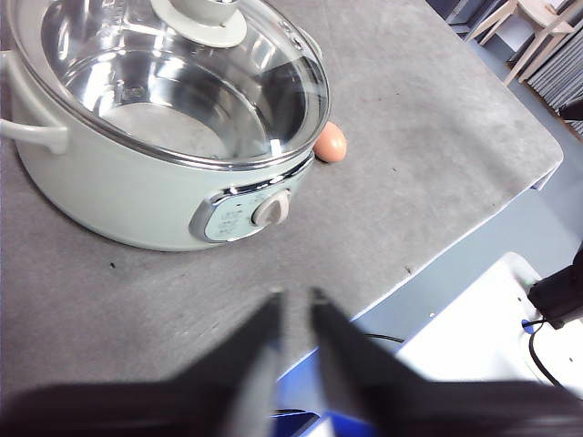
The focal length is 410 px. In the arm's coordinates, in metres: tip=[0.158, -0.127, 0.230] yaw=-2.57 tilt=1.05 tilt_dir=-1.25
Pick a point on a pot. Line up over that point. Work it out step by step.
Pot: pixel (167, 134)
Where the gripper would land: (176, 428)
Error right in the picture ~ -0.059 m
Error up in the picture ~ 0.269 m
Picture right, in the arm's axes = (cos(yaw), sin(yaw)) = (cos(-2.57), sin(-2.57)) = (-0.841, -0.541)
Picture up, in the arm's axes = (-sin(yaw), cos(yaw)) = (0.541, -0.841)
Move = error right * picture right + error up * picture up = -0.059 * (-0.841, -0.541) + 0.269 * (0.541, -0.841) = (0.195, -0.194) m
Goal = tip + move = (0.158, -0.127) + (0.195, -0.194) = (0.353, -0.321) m
Distance to move = sqrt(0.195**2 + (-0.194)**2) = 0.275 m
Lined up before moving (within 0.02 m)? 0.275 >= 0.02, so no
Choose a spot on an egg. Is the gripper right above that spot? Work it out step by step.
Egg: pixel (331, 143)
Where the gripper would land: (176, 428)
Error right in the picture ~ 0.129 m
Error up in the picture ~ 0.326 m
Picture right, in the arm's axes = (cos(yaw), sin(yaw)) = (cos(-2.57), sin(-2.57)) = (-0.841, -0.541)
Picture up, in the arm's axes = (-sin(yaw), cos(yaw)) = (0.541, -0.841)
Move = error right * picture right + error up * picture up = 0.129 * (-0.841, -0.541) + 0.326 * (0.541, -0.841) = (0.068, -0.344) m
Goal = tip + move = (0.158, -0.127) + (0.068, -0.344) = (0.226, -0.471) m
Distance to move = sqrt(0.068**2 + (-0.344)**2) = 0.351 m
Lined up (within 0.02 m)? 0.351 >= 0.02, so no
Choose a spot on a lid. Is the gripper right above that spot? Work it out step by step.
Lid: pixel (183, 100)
Where the gripper would land: (176, 428)
Error right in the picture ~ -0.052 m
Error up in the picture ~ 0.311 m
Picture right, in the arm's axes = (cos(yaw), sin(yaw)) = (cos(-2.57), sin(-2.57)) = (-0.841, -0.541)
Picture up, in the arm's axes = (-sin(yaw), cos(yaw)) = (0.541, -0.841)
Move = error right * picture right + error up * picture up = -0.052 * (-0.841, -0.541) + 0.311 * (0.541, -0.841) = (0.212, -0.233) m
Goal = tip + move = (0.158, -0.127) + (0.212, -0.233) = (0.370, -0.360) m
Distance to move = sqrt(0.212**2 + (-0.233)**2) = 0.315 m
Lined up (within 0.02 m)? 0.315 >= 0.02, so no
